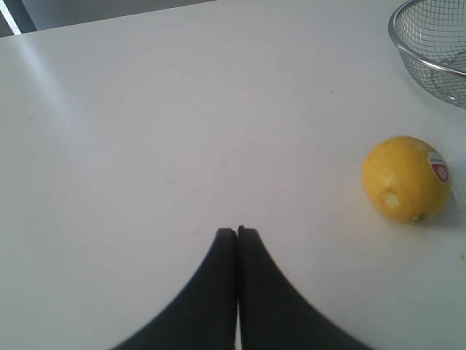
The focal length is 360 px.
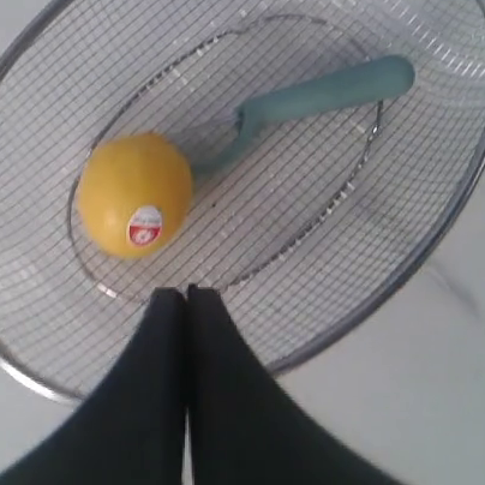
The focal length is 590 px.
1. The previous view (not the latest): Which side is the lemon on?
Right.
